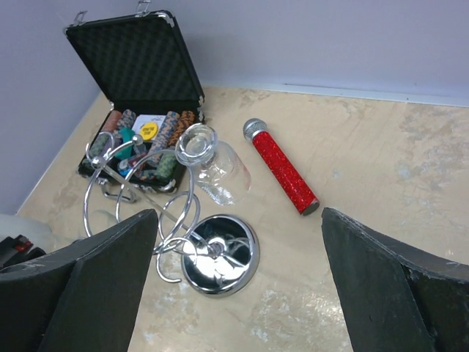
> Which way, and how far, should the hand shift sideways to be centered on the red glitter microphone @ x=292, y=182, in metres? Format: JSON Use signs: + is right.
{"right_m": 0.092}
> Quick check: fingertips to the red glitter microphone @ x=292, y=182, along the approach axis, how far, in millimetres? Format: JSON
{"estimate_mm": 239}
